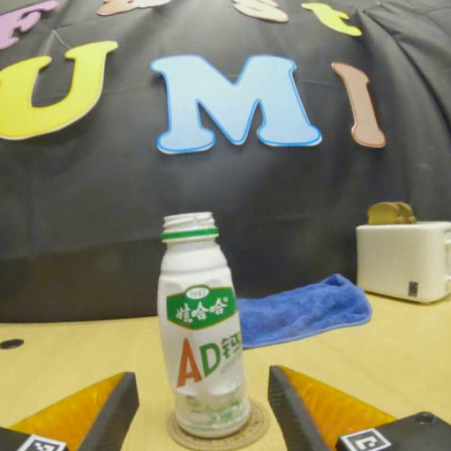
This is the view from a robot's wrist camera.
Can the hand, opened 8 centimeters, get around the bottle at pixel column 199, row 320? True or false? true
What's the distance from my viewpoint to the white toaster? Use centimeters. Round it. 46 centimeters
In this picture, how far from the camera is the round coaster? Use centimeters. Round it. 21 centimeters
